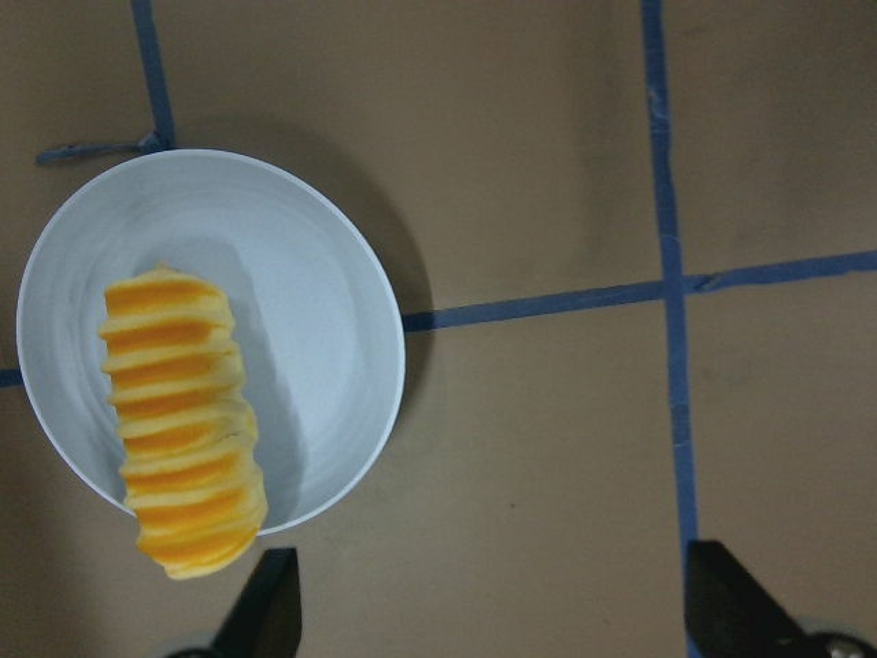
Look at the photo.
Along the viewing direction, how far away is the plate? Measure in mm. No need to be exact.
about 328 mm
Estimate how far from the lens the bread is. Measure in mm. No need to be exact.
about 299 mm
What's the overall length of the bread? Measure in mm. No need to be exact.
about 150 mm
